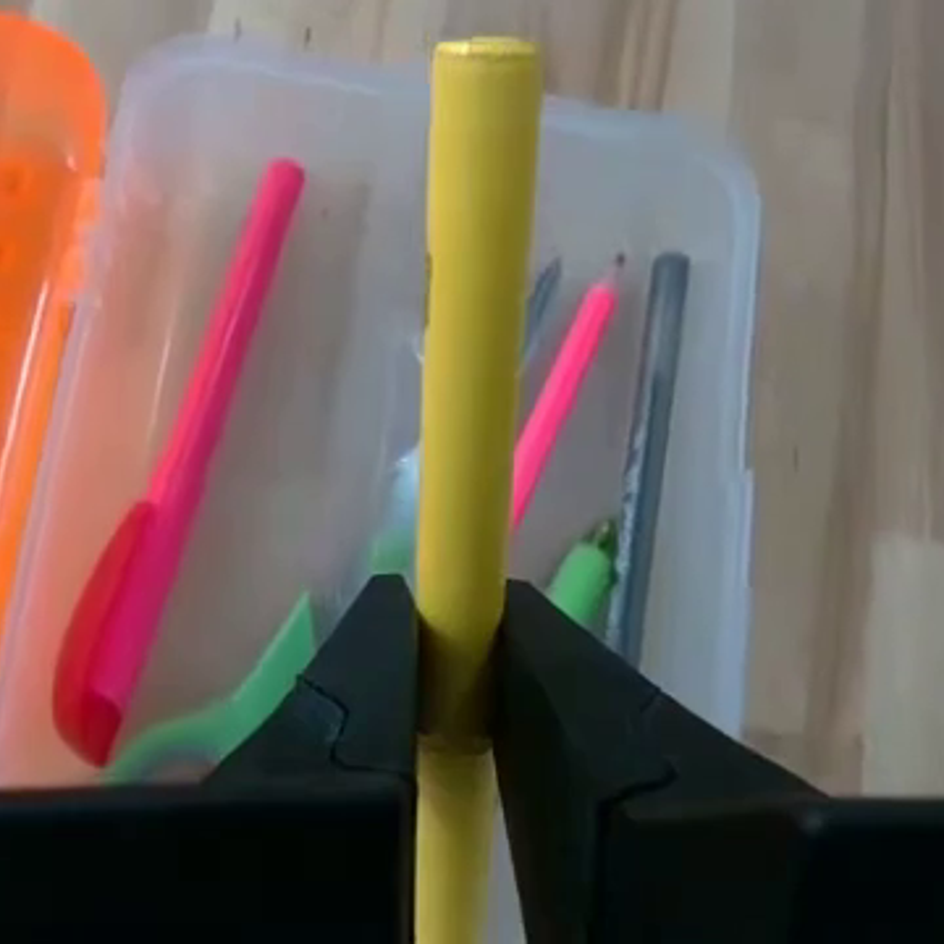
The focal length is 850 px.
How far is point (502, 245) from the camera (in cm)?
7.4
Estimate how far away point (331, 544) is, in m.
0.19
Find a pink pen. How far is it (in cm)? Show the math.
Position in the image: (129, 588)
Endpoints: (71, 743), (282, 162)
Size in pixels = sqrt((282 - 71)**2 + (743 - 162)**2) = 618 px
Physical size ~ 13.2 cm
Depth = focal length * physical size / size in pixels = 850 * 13.2 / 618 = 18.2 cm
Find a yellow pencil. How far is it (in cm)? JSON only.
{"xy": [483, 77], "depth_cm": 6.8}
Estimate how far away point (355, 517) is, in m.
0.19
